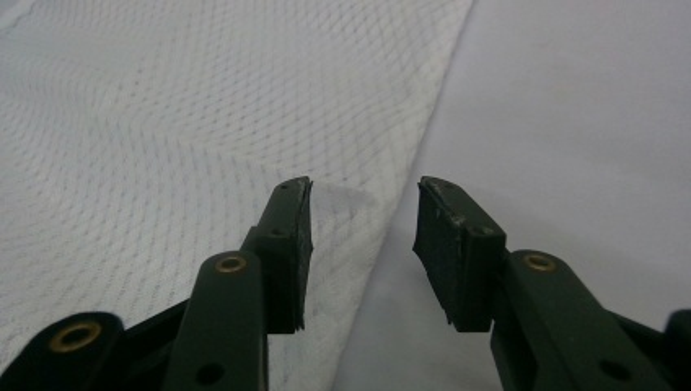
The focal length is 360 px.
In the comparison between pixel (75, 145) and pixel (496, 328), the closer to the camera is pixel (496, 328).
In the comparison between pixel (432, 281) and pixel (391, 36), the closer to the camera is pixel (432, 281).
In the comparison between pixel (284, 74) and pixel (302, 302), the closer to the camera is pixel (302, 302).
